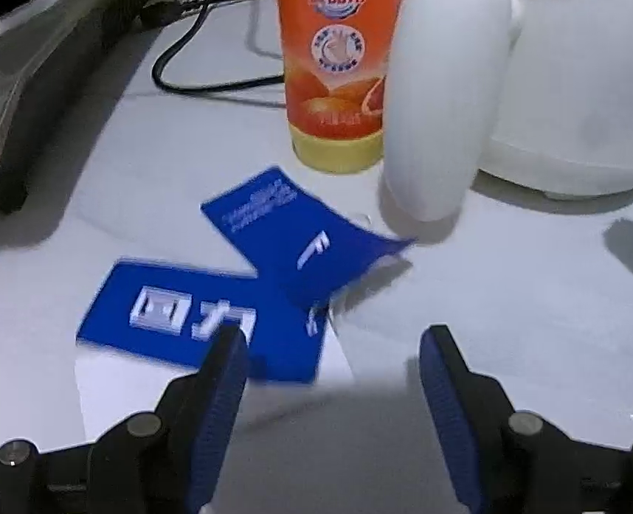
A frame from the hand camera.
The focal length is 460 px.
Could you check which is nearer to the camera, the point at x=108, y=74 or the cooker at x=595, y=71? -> Closer: the cooker at x=595, y=71
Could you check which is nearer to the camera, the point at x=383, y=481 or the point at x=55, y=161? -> Closer: the point at x=383, y=481
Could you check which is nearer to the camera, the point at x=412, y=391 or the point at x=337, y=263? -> Closer: the point at x=412, y=391
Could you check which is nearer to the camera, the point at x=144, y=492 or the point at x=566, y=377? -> Closer: the point at x=144, y=492
